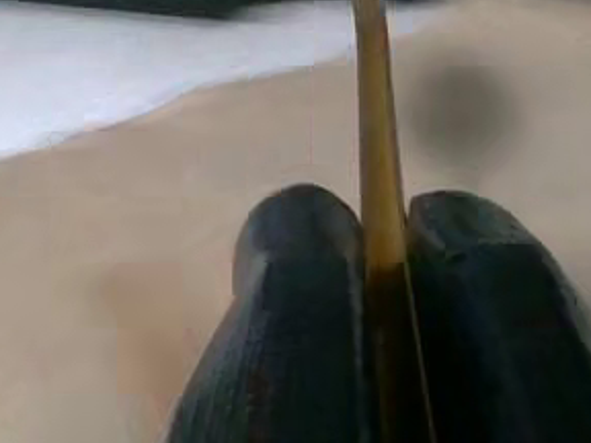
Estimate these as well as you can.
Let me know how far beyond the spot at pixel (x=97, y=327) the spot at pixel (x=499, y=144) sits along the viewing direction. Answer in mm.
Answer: approx. 57 mm
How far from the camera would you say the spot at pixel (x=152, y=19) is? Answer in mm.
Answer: approx. 413 mm
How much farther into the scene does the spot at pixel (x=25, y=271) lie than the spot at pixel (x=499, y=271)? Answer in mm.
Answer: approx. 172 mm
